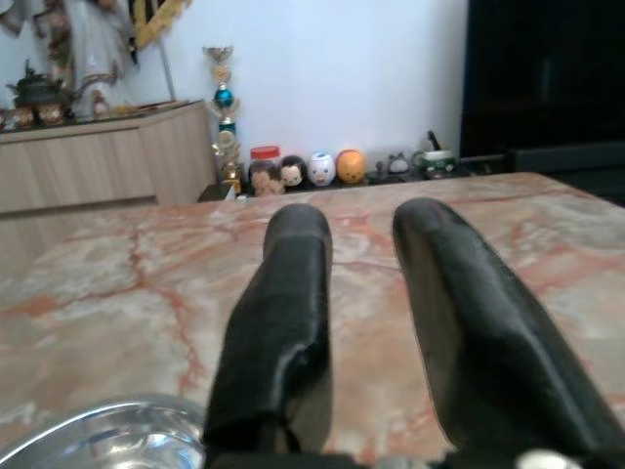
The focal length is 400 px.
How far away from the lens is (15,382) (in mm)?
345

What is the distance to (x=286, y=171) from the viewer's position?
1.40m

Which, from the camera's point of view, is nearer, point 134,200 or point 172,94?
point 134,200

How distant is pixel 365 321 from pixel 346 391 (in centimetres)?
9.0

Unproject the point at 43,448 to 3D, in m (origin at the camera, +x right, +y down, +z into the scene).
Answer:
(-0.158, 0.131, 0.231)

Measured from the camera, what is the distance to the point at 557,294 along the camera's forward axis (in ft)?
1.28

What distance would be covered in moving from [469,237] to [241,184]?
1.38 meters

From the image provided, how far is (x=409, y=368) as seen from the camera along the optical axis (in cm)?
31.6

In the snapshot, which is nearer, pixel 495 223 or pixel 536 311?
pixel 536 311

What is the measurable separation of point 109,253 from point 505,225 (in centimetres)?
59.4

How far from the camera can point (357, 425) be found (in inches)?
10.67

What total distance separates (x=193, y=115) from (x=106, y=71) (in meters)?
0.26

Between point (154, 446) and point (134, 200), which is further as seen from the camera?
point (134, 200)

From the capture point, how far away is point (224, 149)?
136.3cm

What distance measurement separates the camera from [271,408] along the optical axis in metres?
0.06

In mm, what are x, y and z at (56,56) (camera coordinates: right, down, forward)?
(-738, -494, 1130)

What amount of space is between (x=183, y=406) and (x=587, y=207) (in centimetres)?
63.1

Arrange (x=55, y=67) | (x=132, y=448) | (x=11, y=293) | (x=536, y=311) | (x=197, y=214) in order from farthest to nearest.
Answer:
(x=55, y=67)
(x=197, y=214)
(x=11, y=293)
(x=132, y=448)
(x=536, y=311)

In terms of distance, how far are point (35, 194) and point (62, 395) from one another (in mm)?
749

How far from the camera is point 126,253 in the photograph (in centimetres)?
59.7

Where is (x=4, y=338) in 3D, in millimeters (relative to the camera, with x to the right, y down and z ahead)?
(-321, 117, 408)

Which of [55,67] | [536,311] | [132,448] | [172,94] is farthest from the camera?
[172,94]

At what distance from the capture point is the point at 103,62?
1.10 metres
